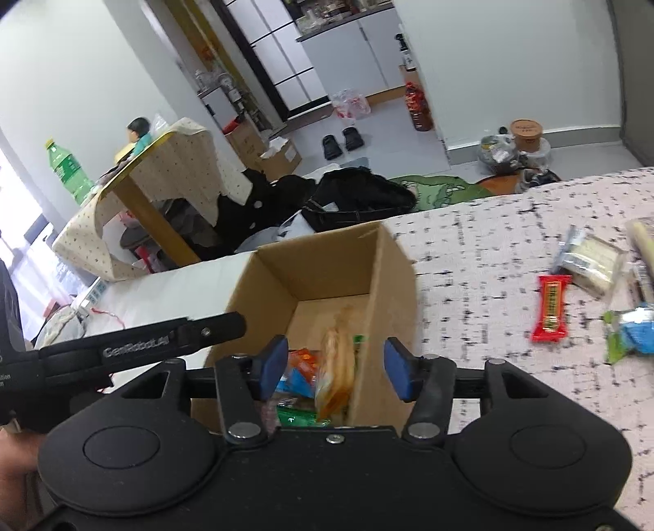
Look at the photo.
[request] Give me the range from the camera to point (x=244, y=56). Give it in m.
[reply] Point (x=244, y=56) has a depth from the camera of 2.4 metres.
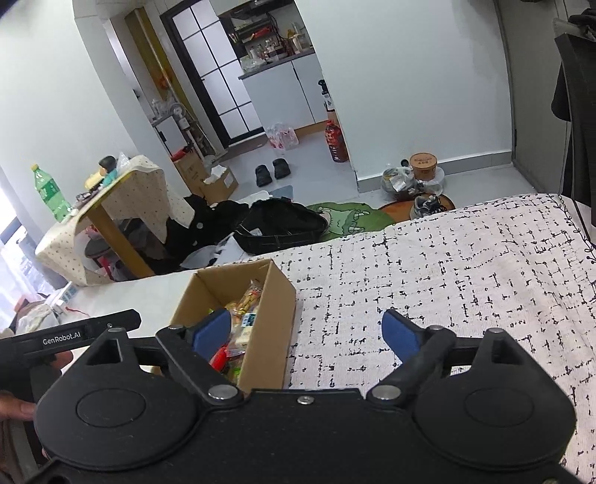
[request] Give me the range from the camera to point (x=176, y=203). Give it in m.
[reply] Point (x=176, y=203) has a depth from the camera of 1.1 metres.
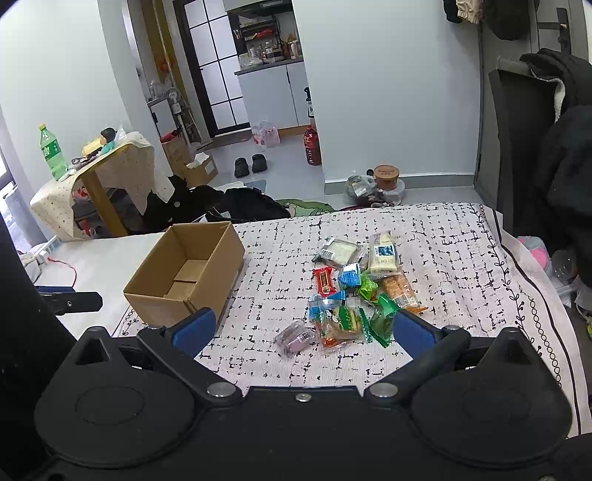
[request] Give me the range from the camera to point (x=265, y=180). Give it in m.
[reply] Point (x=265, y=180) has a depth from the camera of 1.9 metres.
